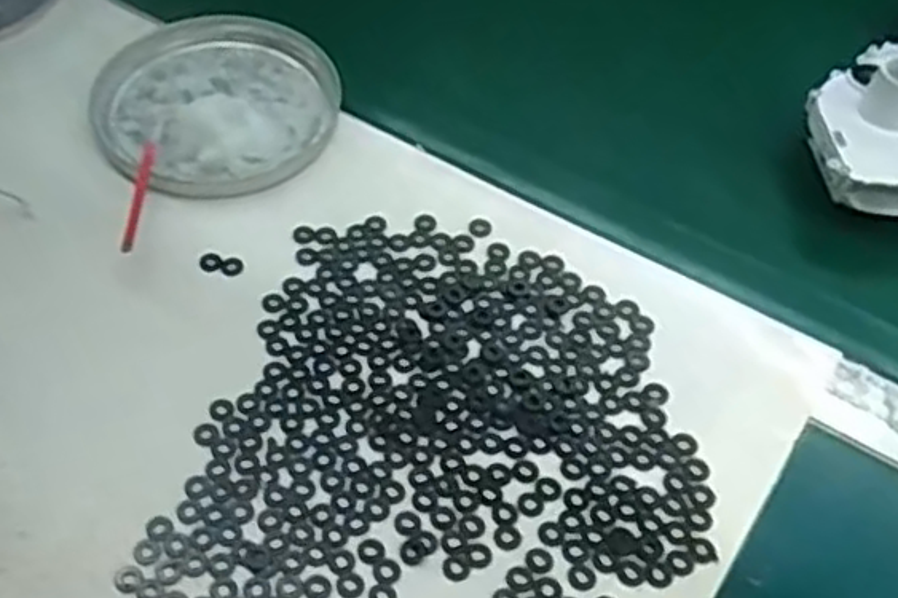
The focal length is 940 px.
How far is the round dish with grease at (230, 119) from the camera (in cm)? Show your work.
Opposite edges: (88, 108), (340, 108)
True size ≈ 13.5 cm
Size in pixels = 340 - 88 = 252 px
Depth = focal length × true size / size in pixels = 940 × 13.5 / 252 = 50.4 cm
